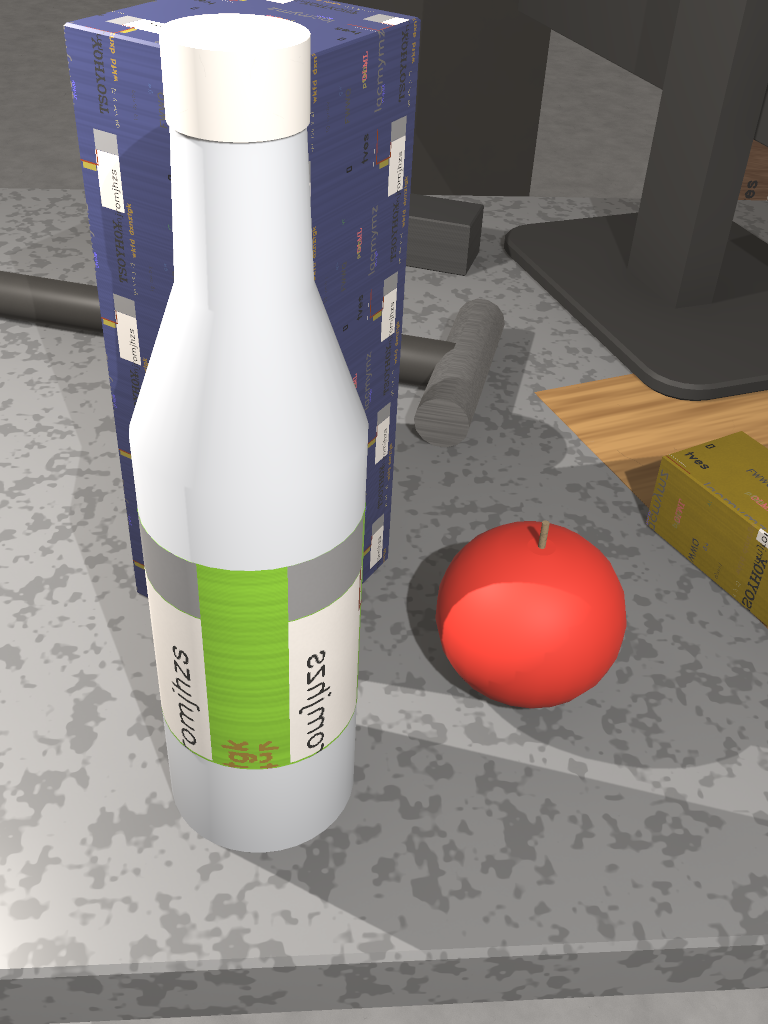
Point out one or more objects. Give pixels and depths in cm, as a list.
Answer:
- bottle (249, 455): 24.2 cm

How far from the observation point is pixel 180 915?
0.310 m

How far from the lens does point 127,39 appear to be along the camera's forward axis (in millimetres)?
282

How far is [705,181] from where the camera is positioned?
573 mm

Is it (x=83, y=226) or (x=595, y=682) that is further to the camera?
(x=83, y=226)

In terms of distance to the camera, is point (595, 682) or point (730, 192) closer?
point (595, 682)

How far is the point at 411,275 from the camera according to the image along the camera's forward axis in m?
0.662

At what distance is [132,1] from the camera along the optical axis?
4204 millimetres

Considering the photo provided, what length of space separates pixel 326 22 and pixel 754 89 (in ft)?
1.085

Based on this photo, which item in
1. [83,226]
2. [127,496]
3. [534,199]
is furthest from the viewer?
[534,199]

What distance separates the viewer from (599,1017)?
3.348 ft

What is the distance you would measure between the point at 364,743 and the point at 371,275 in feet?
0.518

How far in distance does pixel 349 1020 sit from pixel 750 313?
0.756 metres

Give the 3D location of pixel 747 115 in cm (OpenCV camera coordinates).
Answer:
(19.1, -20.8, 55.7)

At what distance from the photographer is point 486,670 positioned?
35.2cm

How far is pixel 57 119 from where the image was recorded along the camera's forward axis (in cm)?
303.5

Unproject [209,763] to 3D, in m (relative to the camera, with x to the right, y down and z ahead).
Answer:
(-0.050, 0.073, 0.306)

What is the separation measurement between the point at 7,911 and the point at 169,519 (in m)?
0.139
